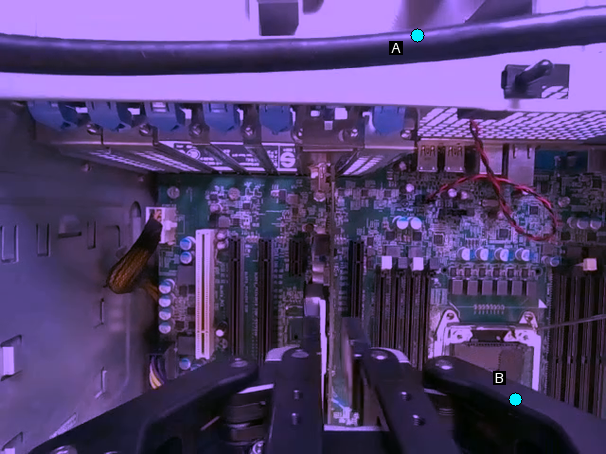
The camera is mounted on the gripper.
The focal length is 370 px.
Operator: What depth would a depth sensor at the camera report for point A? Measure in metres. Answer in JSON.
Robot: {"value_m": 0.101}
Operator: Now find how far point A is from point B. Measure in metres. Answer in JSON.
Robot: {"value_m": 0.096}
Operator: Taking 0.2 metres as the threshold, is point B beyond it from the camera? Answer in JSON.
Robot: {"value": false}
